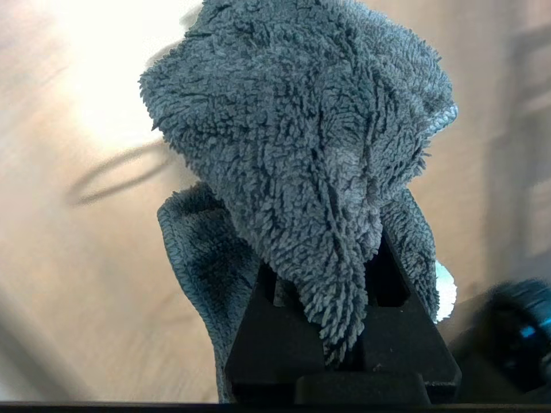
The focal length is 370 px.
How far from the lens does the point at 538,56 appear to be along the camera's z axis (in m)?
0.432

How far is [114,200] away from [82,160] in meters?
0.050

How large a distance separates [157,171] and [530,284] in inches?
20.24

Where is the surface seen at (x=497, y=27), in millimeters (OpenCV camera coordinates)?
(250, -201, 411)

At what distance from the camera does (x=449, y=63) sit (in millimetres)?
417

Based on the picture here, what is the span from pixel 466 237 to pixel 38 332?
1.834ft

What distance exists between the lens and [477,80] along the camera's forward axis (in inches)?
16.98

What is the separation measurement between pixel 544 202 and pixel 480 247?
110mm

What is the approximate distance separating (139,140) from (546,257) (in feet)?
1.969

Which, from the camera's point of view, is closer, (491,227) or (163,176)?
(163,176)

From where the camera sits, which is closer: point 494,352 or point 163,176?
point 163,176

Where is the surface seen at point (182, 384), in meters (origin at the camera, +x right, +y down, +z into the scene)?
(-0.125, 0.241, 0.509)

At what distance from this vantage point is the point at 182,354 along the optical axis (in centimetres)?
49.1

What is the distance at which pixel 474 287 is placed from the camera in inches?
21.81

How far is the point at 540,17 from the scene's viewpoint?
41.4 centimetres

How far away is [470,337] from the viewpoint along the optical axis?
23.22 inches

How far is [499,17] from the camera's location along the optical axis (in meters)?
0.407

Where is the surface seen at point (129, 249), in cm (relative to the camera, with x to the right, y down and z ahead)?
(-16.2, 4.8, 42.3)

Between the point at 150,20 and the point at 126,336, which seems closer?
the point at 150,20

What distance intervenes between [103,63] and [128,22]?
44 millimetres

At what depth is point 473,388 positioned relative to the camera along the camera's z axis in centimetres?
50.0
